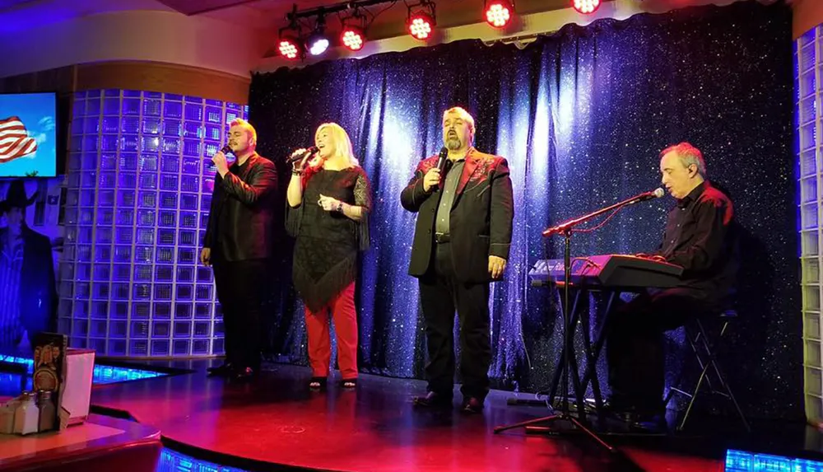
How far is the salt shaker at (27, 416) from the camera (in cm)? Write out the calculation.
Opposite edges: (28, 392), (25, 435)
True span ≈ 10.2 cm
Apparent span = √((28 - 25)² + (435 - 392)²) = 43 px
Focal length ≈ 630 px
Depth = focal length · true span / apparent span = 630 · 10.2 / 43 = 149.4 cm
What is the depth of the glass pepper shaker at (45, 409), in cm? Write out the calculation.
Opposite edges: (46, 391), (47, 431)
True span ≈ 9.9 cm
Apparent span = √((47 - 46)² + (431 - 391)²) = 40 px
Depth = focal length · true span / apparent span = 630 · 9.9 / 40 = 155.9 cm
